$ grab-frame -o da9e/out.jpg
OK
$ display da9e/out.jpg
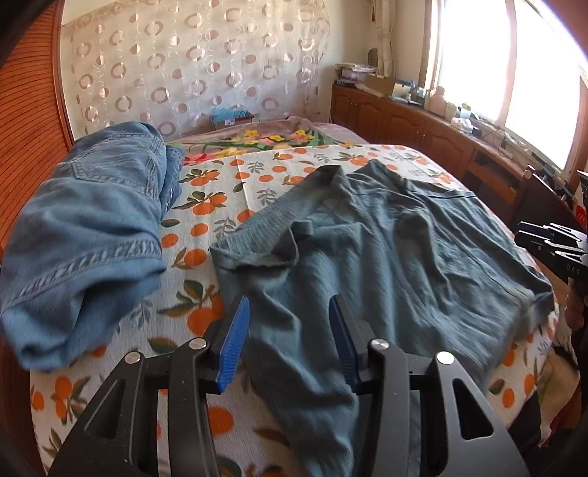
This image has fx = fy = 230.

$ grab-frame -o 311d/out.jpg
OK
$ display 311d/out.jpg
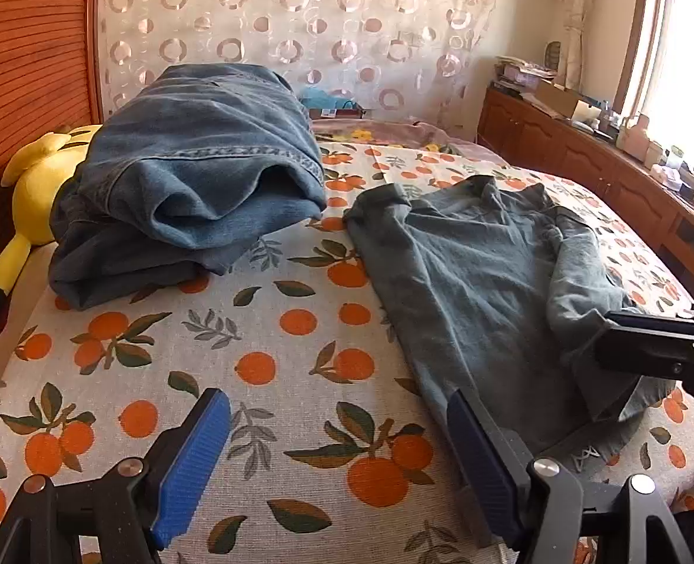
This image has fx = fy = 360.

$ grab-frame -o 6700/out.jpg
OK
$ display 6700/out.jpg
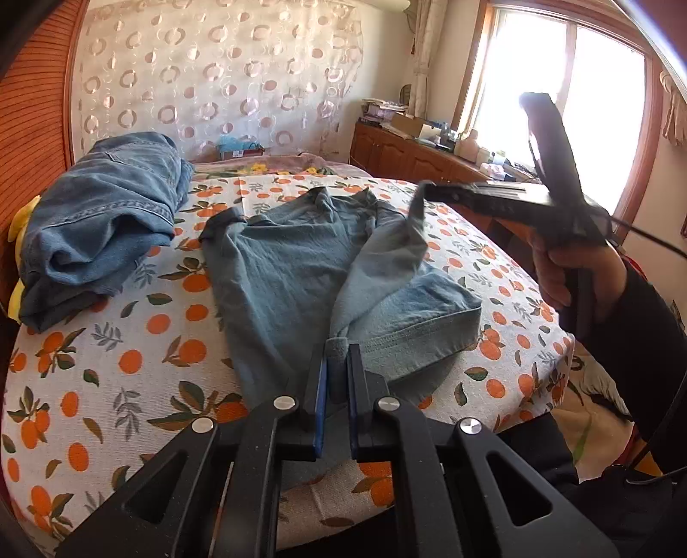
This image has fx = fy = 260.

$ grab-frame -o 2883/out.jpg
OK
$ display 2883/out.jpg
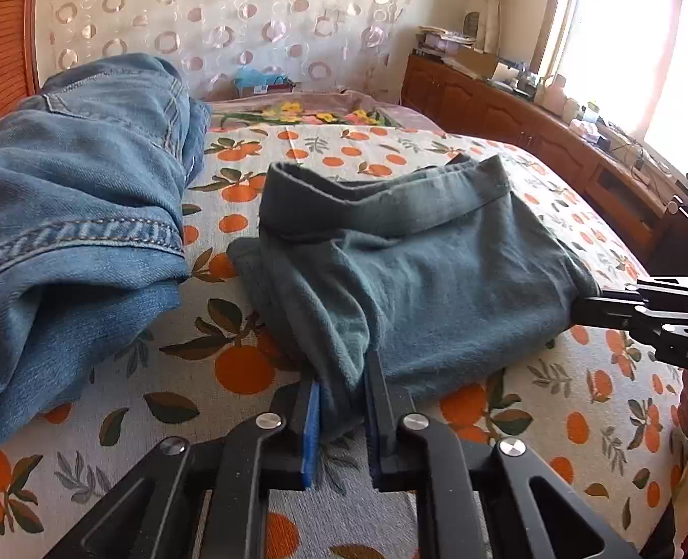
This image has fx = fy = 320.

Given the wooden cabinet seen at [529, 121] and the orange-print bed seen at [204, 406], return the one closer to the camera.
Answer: orange-print bed
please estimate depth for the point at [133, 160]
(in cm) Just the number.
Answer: 9.7
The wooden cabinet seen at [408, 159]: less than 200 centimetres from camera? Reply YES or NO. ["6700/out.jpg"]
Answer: YES
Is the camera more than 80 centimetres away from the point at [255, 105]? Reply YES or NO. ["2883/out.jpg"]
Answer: YES
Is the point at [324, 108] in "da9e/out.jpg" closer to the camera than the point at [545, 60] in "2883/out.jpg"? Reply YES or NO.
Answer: NO
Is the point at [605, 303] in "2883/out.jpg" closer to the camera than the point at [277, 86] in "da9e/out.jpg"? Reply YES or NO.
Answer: YES
